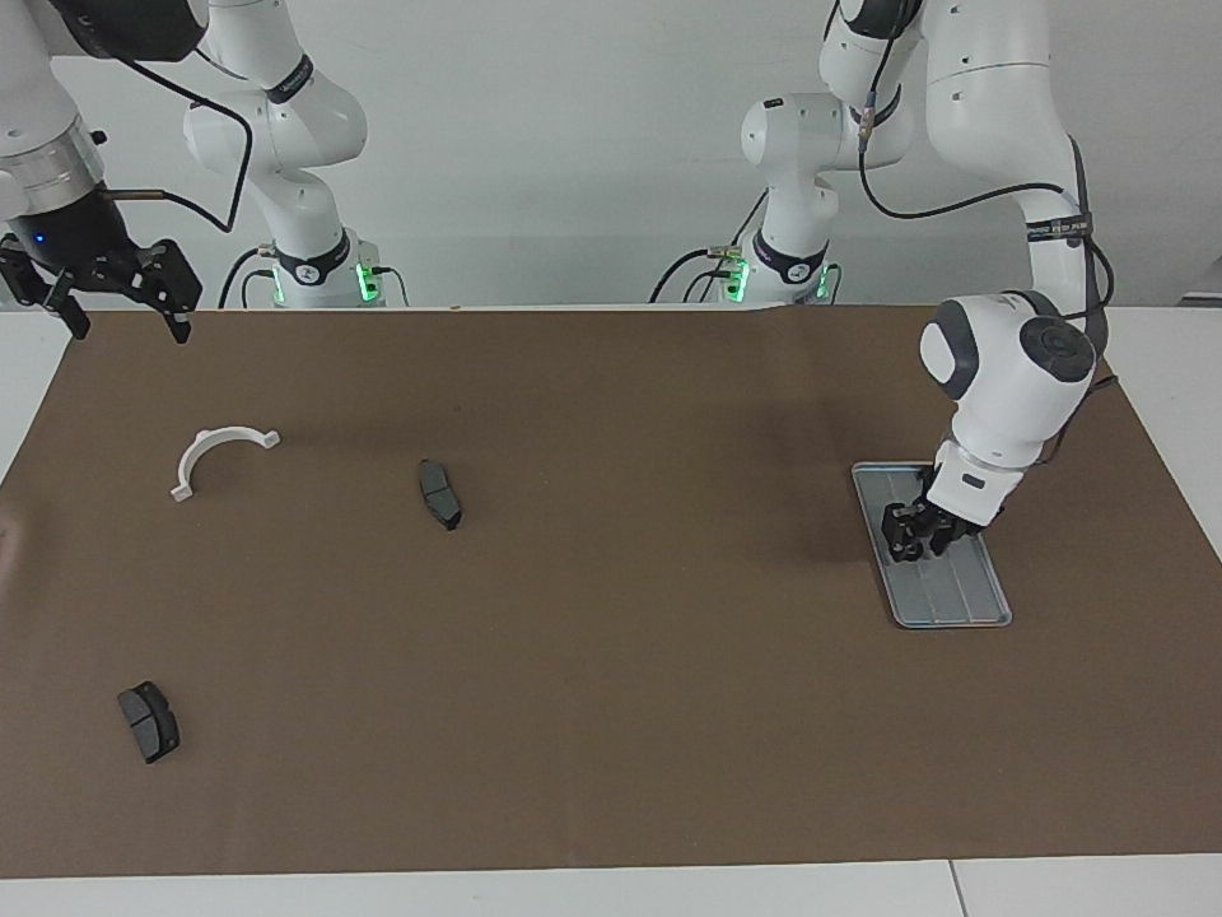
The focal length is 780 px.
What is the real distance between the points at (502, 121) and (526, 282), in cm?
45.1
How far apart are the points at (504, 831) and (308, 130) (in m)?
0.934
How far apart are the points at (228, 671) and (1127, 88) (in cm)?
203.9
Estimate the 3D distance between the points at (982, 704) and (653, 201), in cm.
132.8
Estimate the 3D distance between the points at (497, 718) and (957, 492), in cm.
53.9
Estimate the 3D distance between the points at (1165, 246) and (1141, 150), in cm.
35.6
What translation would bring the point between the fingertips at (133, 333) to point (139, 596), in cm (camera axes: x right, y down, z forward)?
-11.7, 28.2, 22.8
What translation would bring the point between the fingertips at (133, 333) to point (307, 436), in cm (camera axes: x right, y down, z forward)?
3.8, 8.4, 37.7
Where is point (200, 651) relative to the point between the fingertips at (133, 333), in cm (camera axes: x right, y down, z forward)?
-2.5, 33.8, 18.9
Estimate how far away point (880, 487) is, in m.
1.048
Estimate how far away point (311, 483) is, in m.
1.047
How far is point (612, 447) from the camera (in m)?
1.095
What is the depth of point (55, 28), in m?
0.526
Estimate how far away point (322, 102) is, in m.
1.081
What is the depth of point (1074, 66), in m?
1.622
